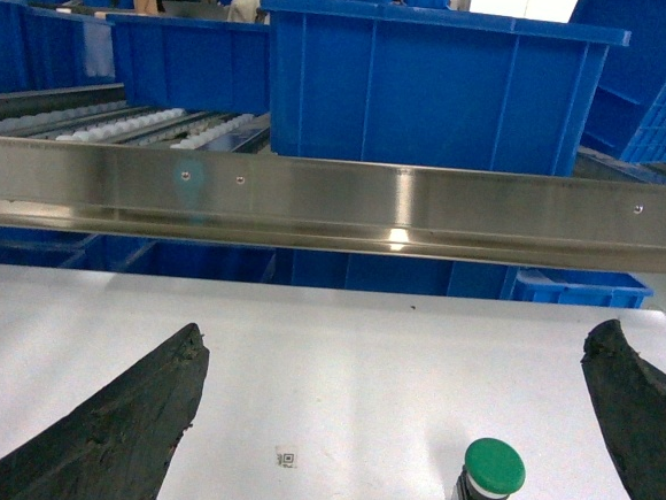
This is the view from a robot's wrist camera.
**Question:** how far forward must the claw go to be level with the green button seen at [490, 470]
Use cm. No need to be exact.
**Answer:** 9

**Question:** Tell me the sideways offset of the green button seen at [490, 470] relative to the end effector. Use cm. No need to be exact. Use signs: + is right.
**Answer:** 7

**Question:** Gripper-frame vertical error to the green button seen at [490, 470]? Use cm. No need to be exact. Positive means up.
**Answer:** -19

